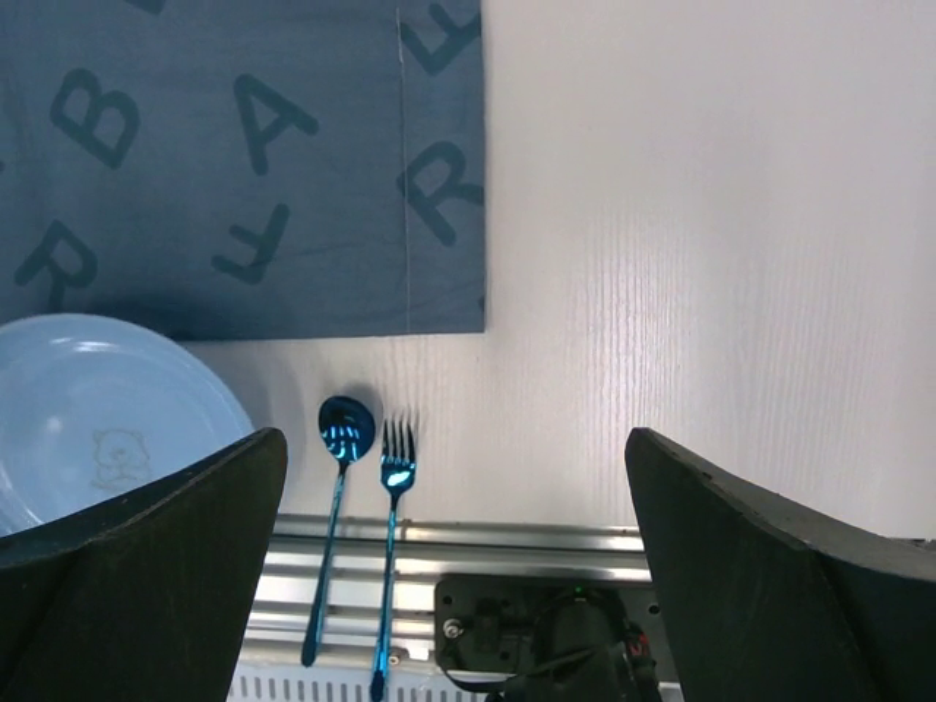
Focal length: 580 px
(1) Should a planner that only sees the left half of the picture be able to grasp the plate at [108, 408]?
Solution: Yes.
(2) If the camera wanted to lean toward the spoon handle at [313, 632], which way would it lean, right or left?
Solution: Left.
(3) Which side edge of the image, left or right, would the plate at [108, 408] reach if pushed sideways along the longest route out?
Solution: Right.
